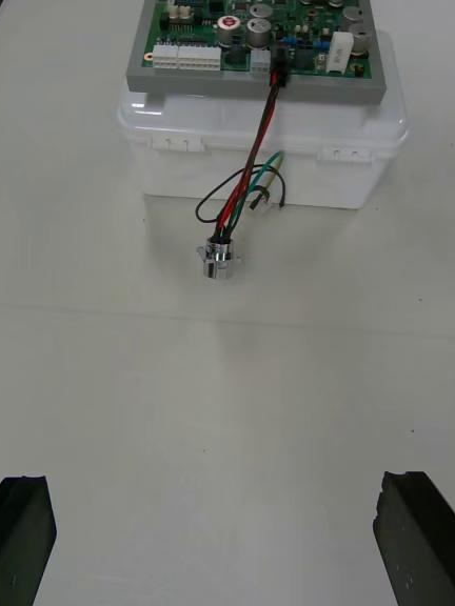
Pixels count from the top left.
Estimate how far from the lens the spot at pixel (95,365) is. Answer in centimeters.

35.4 centimeters

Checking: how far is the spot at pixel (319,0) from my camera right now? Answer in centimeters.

33.9 centimeters

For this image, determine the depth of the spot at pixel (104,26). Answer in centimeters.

56.0 centimeters

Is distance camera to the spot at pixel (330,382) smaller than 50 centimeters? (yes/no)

Yes

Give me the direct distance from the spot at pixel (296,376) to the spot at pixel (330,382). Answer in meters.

0.029 meters

